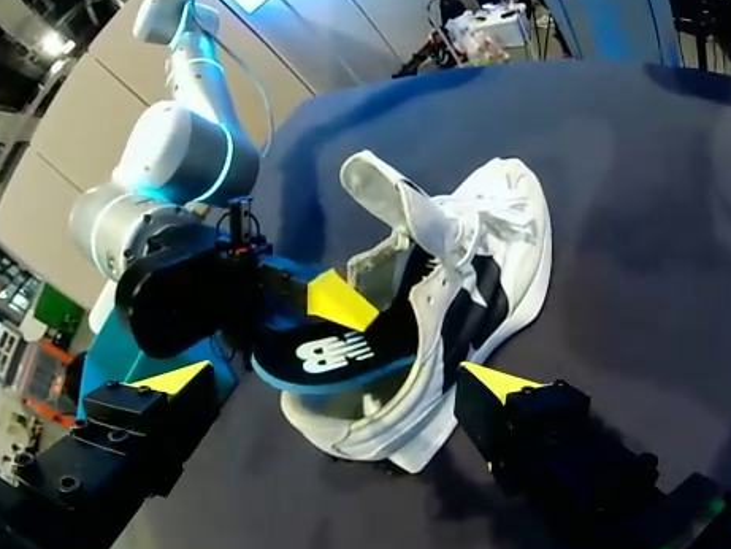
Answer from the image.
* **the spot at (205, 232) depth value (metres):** 0.238
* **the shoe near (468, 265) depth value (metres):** 0.205
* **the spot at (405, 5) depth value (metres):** 2.088
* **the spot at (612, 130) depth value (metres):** 0.268
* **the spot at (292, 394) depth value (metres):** 0.205
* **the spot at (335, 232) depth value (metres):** 0.475
